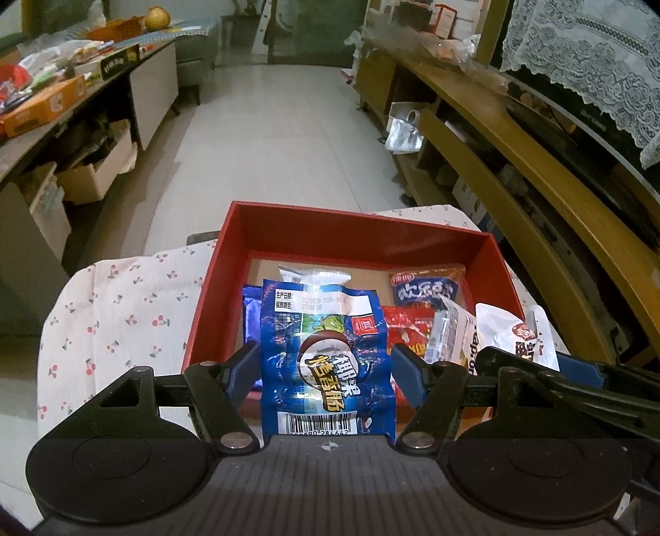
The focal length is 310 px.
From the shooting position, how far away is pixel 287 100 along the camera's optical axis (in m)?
1.387

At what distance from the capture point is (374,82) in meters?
1.095

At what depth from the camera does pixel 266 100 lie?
136.8cm

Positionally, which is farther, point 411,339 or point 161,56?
point 161,56

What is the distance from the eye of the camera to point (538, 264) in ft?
1.272

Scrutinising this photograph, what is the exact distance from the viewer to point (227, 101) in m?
1.324

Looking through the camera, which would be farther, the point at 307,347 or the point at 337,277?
the point at 337,277

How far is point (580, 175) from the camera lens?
1.294 ft

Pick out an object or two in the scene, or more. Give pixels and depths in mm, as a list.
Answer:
- blue packet (325,355): 146 mm
- red box (355,224): 305 mm

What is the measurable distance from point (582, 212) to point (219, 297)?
1.513 ft

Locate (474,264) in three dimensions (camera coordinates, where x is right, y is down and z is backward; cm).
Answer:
(17.2, -1.8, -33.6)

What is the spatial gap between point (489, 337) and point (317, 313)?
0.324 ft

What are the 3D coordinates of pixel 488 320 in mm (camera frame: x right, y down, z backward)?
(93, 24, -162)

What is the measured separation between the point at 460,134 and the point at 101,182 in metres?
0.829

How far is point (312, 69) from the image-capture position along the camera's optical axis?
6.181 ft

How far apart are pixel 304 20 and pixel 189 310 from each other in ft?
8.354

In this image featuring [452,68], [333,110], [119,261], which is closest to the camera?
[119,261]

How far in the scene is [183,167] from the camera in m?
0.913
